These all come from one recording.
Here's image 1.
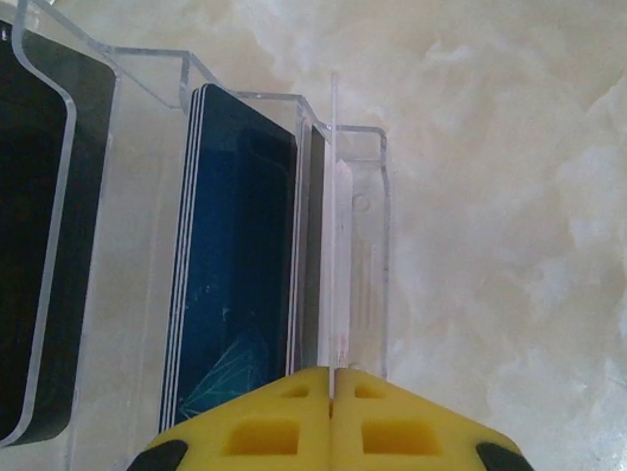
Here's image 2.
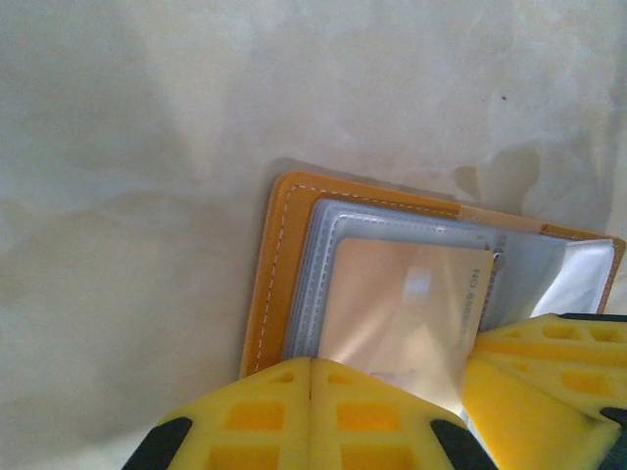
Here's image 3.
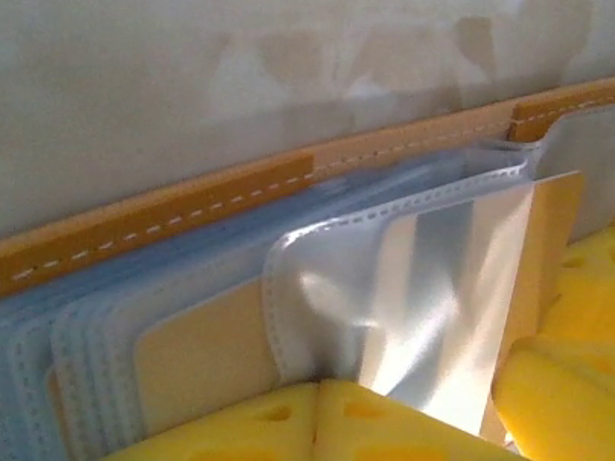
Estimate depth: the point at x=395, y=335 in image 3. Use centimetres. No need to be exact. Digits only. 9
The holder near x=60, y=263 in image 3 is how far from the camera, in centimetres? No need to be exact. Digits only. 7
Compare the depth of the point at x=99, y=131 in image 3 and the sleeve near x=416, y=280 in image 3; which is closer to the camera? point at x=99, y=131 in image 3
